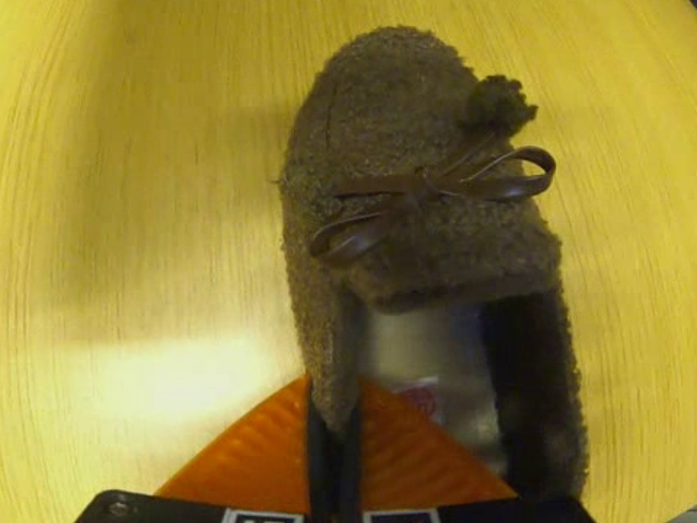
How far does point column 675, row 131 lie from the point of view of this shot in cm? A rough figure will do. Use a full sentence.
The range from the camera to point column 675, row 131 is 23 cm.

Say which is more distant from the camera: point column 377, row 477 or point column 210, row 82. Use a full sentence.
In terms of distance to the camera, between point column 377, row 477 and point column 210, row 82 the larger belongs to point column 210, row 82.

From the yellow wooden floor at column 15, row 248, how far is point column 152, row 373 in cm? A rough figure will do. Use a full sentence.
Point column 152, row 373 lies at a distance from the yellow wooden floor at column 15, row 248 of about 9 cm.

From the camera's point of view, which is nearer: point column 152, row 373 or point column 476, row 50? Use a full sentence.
The nearer to the camera, of point column 152, row 373 and point column 476, row 50, is point column 152, row 373.

